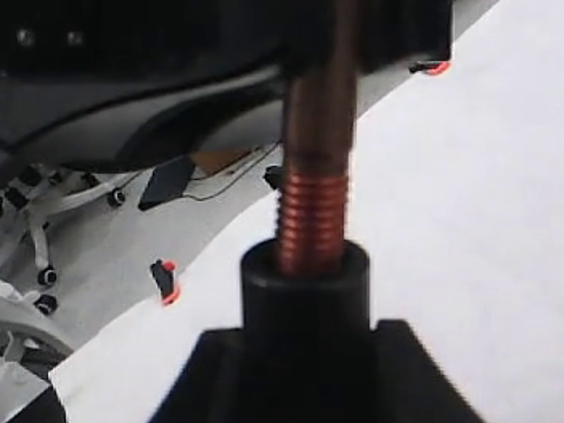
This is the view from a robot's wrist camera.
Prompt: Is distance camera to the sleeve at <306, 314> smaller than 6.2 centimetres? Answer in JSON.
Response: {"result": false}

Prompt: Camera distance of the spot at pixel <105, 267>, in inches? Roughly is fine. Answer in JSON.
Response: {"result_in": 105}

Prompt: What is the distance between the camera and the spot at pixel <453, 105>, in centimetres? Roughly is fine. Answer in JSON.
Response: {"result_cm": 65}

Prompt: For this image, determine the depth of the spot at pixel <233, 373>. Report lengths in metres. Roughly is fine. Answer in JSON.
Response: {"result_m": 0.10}

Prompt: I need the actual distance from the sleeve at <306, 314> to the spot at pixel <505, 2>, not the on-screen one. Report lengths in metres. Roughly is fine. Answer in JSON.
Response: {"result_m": 0.71}

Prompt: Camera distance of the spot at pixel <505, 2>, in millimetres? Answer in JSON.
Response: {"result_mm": 742}

